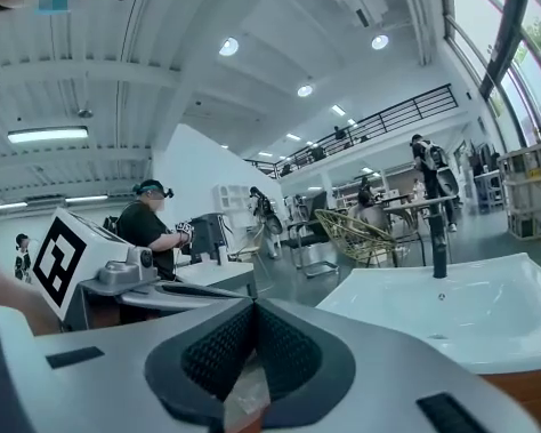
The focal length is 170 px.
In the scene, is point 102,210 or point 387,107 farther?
point 387,107

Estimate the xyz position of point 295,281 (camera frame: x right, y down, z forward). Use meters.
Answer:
(0.289, 0.749, 1.914)

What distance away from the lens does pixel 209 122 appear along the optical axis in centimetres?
536.5

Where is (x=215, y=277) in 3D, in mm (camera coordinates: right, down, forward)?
(-316, 352, 930)

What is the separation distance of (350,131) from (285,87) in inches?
103.67

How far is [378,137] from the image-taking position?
462.8 cm

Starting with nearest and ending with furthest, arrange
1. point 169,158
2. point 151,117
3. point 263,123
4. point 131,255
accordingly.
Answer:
point 131,255 < point 151,117 < point 169,158 < point 263,123

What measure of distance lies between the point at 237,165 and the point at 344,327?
15.955 feet

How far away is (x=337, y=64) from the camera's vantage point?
4039mm

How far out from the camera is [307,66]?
4.093m

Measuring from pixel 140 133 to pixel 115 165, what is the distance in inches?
52.81

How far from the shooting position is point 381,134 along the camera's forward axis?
4.559 m

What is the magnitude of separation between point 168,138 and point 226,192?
1.932 meters

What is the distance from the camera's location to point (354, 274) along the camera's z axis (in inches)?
22.85

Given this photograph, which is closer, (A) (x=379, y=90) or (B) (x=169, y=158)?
(B) (x=169, y=158)

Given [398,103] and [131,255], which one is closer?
[131,255]

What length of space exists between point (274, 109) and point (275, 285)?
243.64 inches

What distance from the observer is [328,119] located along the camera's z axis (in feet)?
18.495

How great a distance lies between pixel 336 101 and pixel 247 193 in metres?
4.354

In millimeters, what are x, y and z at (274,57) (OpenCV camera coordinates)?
(195, -4275, 3641)

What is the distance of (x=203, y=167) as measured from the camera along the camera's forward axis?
144.31 inches

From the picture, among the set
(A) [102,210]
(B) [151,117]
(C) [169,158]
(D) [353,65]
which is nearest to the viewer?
(B) [151,117]

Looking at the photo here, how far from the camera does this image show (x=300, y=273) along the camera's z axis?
84.89 inches
